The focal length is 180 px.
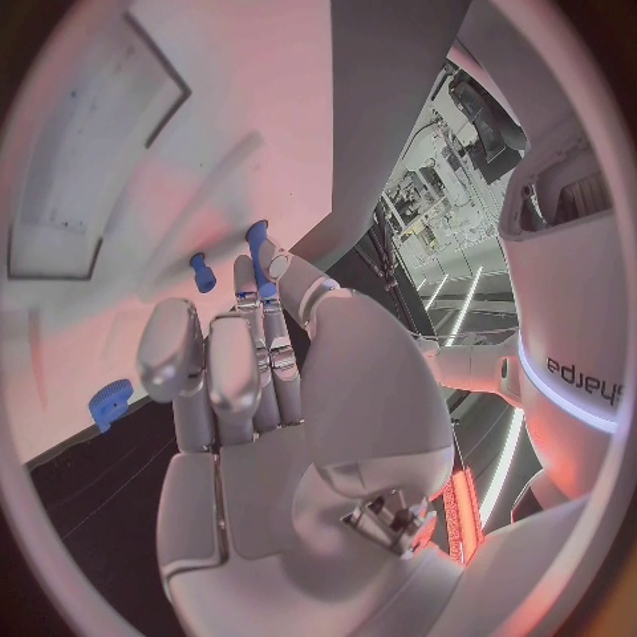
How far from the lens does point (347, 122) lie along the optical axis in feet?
0.337

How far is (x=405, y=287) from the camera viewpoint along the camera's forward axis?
1355 millimetres

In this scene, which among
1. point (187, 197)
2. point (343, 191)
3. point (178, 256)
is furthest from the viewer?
point (343, 191)

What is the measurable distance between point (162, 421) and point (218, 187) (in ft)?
2.721

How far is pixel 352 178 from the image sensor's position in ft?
0.614

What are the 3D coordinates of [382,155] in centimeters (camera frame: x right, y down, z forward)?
(9.1, -16.7, 18.4)

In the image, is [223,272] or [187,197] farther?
[223,272]

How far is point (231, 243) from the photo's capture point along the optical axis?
125 millimetres

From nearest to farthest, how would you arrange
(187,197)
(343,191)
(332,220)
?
(187,197) → (343,191) → (332,220)

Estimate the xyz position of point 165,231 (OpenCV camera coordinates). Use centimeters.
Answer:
(-7.5, -3.5, 6.9)

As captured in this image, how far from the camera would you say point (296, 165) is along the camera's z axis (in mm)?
109

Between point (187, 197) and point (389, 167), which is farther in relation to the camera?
point (389, 167)

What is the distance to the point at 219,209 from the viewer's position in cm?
9.0

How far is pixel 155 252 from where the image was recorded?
2.88 inches

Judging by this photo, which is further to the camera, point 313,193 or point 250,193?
point 313,193

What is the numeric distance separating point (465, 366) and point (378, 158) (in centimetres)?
40.3

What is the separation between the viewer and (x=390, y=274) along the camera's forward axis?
64.7 cm

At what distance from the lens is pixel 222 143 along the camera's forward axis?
0.199 feet

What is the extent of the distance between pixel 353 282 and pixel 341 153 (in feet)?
1.722

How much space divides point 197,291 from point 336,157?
153 mm

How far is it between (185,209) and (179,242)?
20 mm

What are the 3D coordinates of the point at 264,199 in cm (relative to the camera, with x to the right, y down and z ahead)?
(-3.4, -6.8, 11.5)

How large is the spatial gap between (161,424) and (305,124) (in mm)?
880
